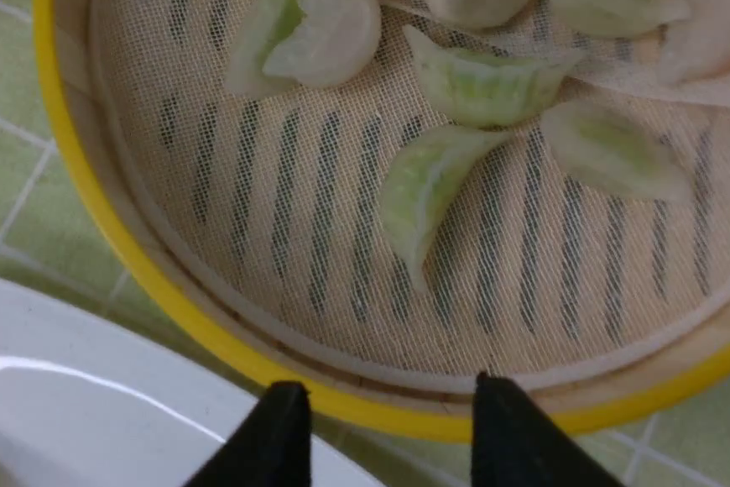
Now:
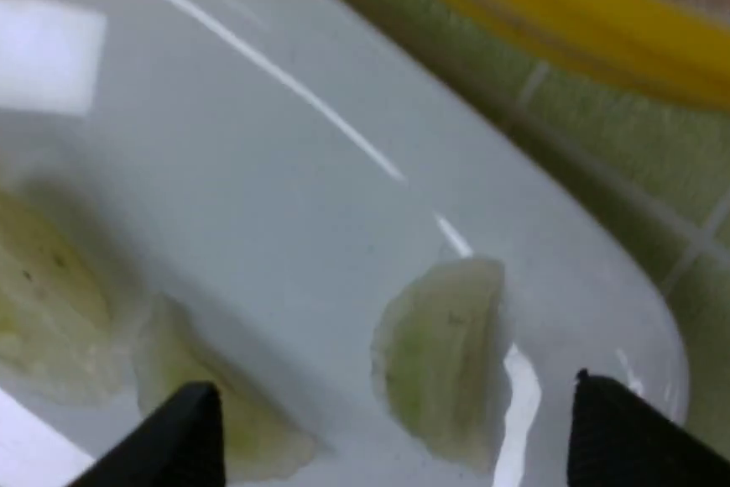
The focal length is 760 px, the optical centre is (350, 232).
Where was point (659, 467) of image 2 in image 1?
on the gripper
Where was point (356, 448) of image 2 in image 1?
out of view
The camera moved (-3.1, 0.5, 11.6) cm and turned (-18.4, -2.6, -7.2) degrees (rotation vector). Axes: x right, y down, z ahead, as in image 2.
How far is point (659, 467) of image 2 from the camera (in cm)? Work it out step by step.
Same point in image 1: it moves with the camera, so can't triangulate
Depth by eye ≈ 8.1 cm
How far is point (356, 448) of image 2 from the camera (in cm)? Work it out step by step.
Same point in image 1: out of view, so can't triangulate
Depth by eye ≈ 17.7 cm
